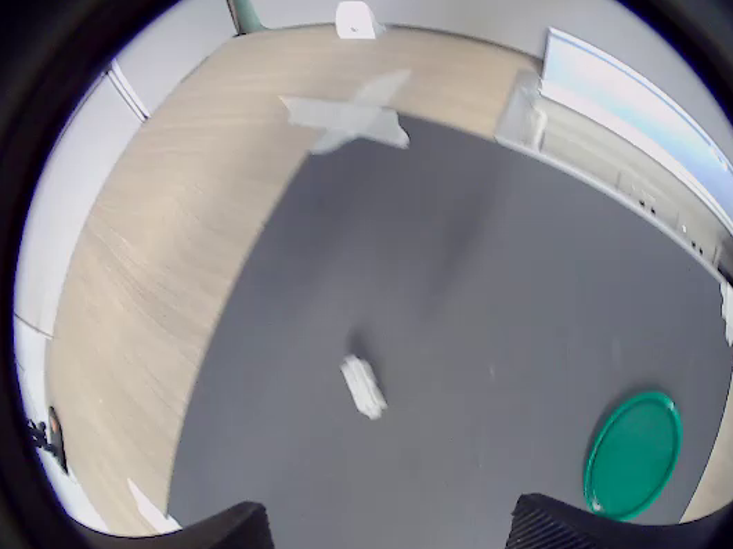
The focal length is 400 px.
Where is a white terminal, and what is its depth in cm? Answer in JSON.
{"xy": [364, 386], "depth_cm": 19.0}
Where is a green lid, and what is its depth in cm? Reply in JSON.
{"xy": [631, 457], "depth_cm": 18.0}
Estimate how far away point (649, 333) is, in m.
0.198
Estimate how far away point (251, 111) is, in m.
0.270
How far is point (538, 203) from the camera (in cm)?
22.3
